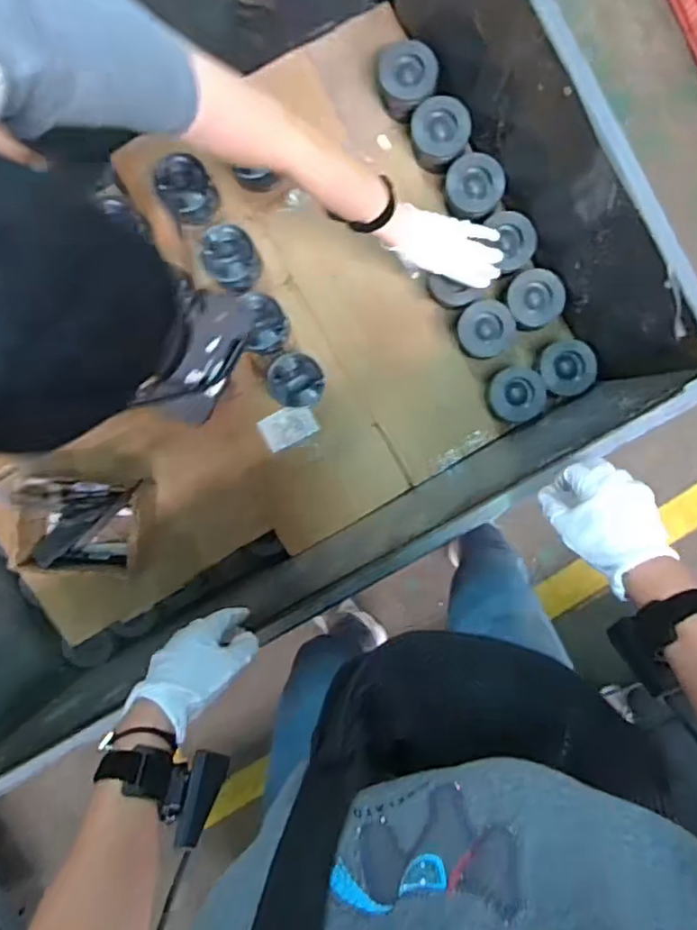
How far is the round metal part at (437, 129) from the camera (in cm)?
97.7
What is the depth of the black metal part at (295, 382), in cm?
102.8
